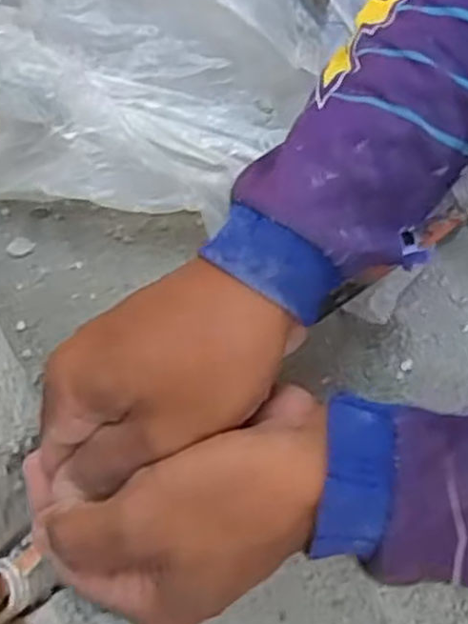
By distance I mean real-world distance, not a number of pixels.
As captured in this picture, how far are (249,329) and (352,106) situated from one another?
97mm

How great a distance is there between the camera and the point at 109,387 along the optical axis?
0.272 metres

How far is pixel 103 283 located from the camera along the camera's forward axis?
1.382 ft

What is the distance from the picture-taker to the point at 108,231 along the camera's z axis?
0.423 meters

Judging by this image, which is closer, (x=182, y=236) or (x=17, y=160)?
(x=17, y=160)

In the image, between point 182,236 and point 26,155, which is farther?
point 182,236

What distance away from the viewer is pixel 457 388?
39.3 cm

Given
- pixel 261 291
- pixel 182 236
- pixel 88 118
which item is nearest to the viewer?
pixel 261 291

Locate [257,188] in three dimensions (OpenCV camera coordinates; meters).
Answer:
(0.009, -0.049, 0.279)

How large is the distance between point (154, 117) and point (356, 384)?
181 mm

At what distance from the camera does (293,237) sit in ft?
0.883

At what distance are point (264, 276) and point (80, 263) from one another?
0.184m

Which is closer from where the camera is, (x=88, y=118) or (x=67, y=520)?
(x=67, y=520)

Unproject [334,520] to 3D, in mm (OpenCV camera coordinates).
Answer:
(36, 71, 269)

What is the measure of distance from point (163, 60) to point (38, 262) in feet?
0.448

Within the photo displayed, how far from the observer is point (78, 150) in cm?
36.3

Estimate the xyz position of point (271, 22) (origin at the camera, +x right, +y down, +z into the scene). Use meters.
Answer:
(0.020, -0.157, 0.375)

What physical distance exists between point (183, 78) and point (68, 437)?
211 mm

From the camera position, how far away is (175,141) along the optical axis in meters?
0.382

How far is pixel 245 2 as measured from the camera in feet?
1.197

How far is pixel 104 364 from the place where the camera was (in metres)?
0.273

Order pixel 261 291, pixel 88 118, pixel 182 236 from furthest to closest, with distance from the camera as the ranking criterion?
pixel 182 236 → pixel 88 118 → pixel 261 291

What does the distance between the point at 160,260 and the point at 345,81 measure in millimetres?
174
